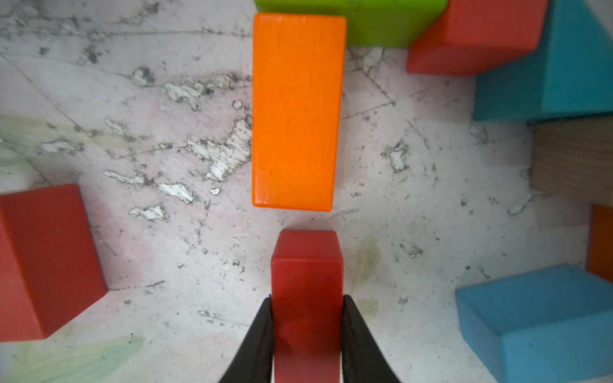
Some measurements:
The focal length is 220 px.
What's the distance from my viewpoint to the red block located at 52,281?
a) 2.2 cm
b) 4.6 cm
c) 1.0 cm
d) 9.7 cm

d

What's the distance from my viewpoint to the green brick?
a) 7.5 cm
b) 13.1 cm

a

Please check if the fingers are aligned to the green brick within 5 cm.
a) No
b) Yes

a

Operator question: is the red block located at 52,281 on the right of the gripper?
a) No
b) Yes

a

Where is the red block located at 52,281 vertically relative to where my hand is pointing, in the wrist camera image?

up by 1.0 cm

